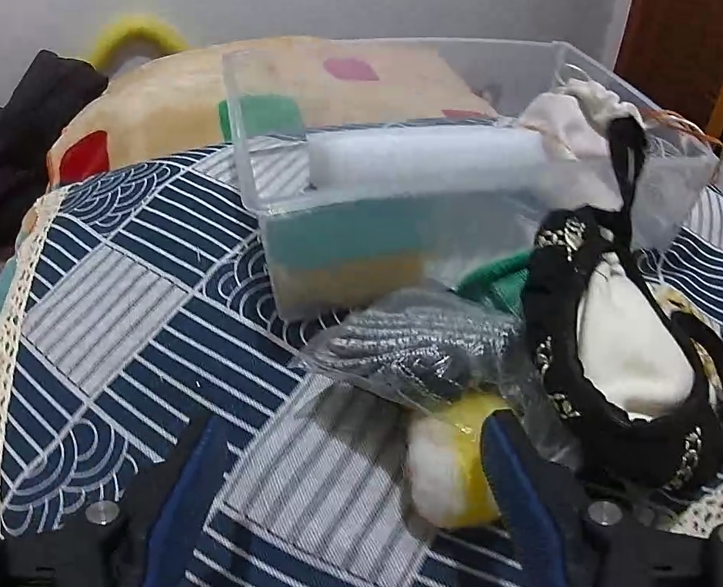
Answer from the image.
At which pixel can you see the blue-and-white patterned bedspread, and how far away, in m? (140, 295), 0.22m
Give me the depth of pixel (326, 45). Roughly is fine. It's roughly 0.27m from the lens.
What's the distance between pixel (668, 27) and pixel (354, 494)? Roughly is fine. Somewhere around 2.32m.
